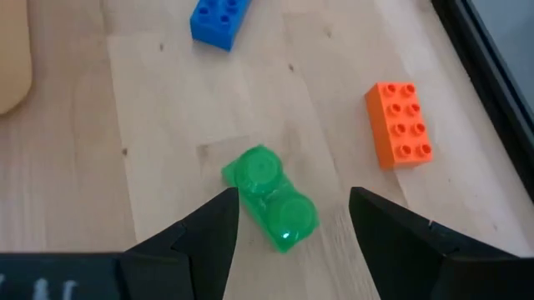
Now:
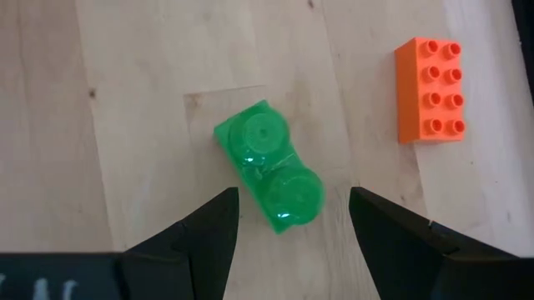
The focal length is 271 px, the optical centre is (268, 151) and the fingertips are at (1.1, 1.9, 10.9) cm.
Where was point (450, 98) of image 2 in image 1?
[413, 127]
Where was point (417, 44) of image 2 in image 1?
[379, 88]
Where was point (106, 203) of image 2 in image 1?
[136, 239]
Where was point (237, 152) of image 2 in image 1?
[242, 185]
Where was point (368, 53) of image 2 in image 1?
[342, 99]
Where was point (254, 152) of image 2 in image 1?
[256, 183]
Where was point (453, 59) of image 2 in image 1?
[410, 96]
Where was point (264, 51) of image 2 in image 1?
[257, 106]
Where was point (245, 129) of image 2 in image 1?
[247, 166]
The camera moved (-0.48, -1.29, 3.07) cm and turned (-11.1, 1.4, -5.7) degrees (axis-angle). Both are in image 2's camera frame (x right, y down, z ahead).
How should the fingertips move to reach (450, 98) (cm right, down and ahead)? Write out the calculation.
Same point in image 1: (413, 127)
Lens distortion: small
With the camera's turn undone = (413, 127) rotated by (11.1, -1.4, 5.7) degrees = (413, 88)
Shift in x = 413 - 450 = -37 px
Pixels from centre = 413 - 268 = 145 px
Depth = (focal length · move right - pixels from centre · move ahead) / shift = (271 · (-0.48) - 145 · 3.07) / (-37) = (-130.08 - 445.15) / (-37) = -575.23 / (-37) = 15.5 cm
Right of the camera = (x - centre x) · depth / focal length = (450 - 268) · 15.5 / 271 = 10.4 cm
Down from the camera = (y - centre y) · depth / focal length = (98 - 151) · 15.5 / 271 = -3.0 cm
Offset = (right, down, depth) - fingertips = (10.4, -3.0, 15.5) - (1.1, 1.9, 10.9) = (9.3, -4.9, 4.6) cm
Between the fingers? no
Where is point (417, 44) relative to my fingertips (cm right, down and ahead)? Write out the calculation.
Same point in image 1: (379, 88)
Lens distortion: small
With the camera's turn undone = (379, 88) rotated by (11.1, -1.4, 5.7) degrees = (387, 42)
Shift in x = 387 - 417 = -30 px
Pixels from centre = 387 - 268 = 119 px
Depth = (focal length · move right - pixels from centre · move ahead) / shift = (271 · (-0.48) - 119 · 3.07) / (-30) = (-130.08 - 365.33) / (-30) = -495.41 / (-30) = 16.5 cm
Right of the camera ≈ 9.2 cm
Down from the camera ≈ -6.6 cm
Offset = (right, down, depth) - fingertips = (9.2, -6.6, 16.5) - (1.1, 1.9, 10.9) = (8.1, -8.5, 5.6) cm
Between the fingers? no
